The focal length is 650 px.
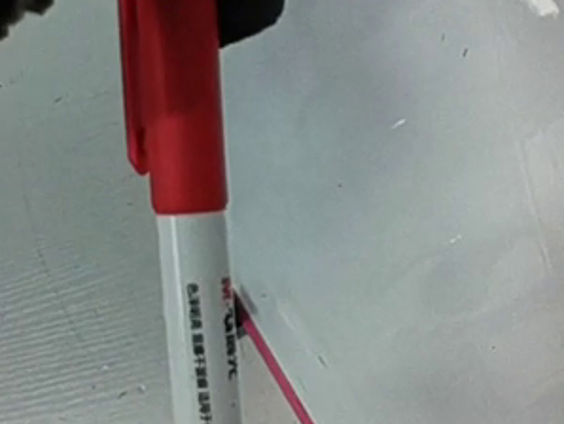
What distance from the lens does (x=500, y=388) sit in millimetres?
199

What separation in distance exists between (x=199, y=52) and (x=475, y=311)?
0.147 m

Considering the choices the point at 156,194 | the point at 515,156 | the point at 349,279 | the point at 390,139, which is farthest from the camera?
the point at 349,279

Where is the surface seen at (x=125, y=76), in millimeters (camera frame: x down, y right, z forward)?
(-19, -22, 89)

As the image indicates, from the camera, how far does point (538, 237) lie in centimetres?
18.4

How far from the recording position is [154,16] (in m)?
0.084

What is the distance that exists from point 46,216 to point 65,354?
7.3 cm

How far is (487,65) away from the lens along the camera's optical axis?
0.184 m

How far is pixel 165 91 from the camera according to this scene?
3.33 inches

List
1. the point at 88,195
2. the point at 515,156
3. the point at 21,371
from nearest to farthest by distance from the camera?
the point at 515,156
the point at 21,371
the point at 88,195

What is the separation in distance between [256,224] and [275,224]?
0.034 ft

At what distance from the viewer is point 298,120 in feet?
0.770

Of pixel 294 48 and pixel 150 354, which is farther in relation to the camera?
pixel 150 354

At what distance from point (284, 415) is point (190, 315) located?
214mm

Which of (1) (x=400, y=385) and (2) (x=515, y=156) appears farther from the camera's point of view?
(1) (x=400, y=385)

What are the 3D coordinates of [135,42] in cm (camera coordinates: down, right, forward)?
(-2.4, -2.0, 8.8)

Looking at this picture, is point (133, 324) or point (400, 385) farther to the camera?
point (133, 324)

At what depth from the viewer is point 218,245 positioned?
0.088 metres

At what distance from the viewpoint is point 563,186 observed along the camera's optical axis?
17.6 centimetres

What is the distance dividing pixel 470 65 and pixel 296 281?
10.7 centimetres

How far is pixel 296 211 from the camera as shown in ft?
0.801

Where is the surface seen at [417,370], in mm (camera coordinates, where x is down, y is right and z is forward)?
(55, 47, 220)

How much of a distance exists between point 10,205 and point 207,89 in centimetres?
27.0
